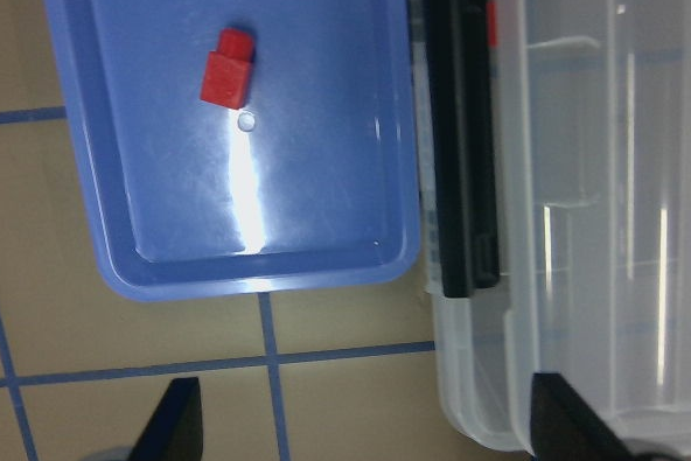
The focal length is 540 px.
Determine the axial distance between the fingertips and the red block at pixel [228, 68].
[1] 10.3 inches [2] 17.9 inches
[1] 10.3 inches
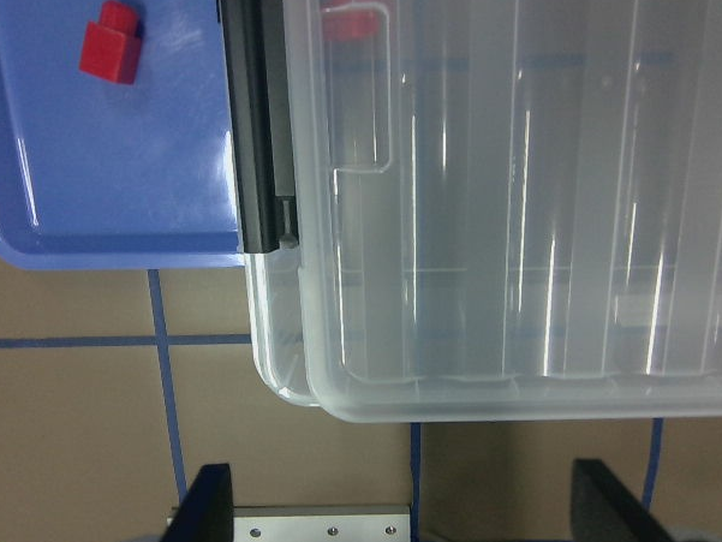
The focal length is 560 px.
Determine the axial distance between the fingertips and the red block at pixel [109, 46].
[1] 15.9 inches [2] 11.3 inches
[2] 11.3 inches
